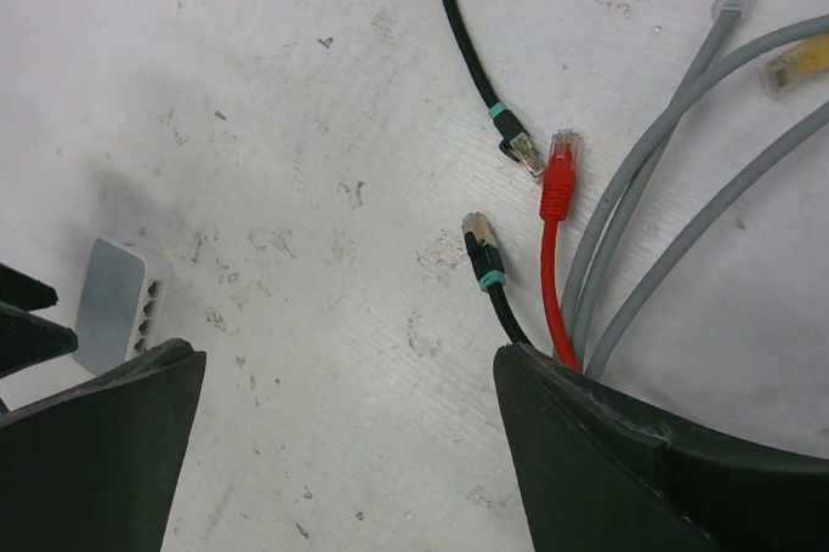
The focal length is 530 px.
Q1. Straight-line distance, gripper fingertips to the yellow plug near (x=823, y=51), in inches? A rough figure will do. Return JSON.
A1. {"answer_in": 8}

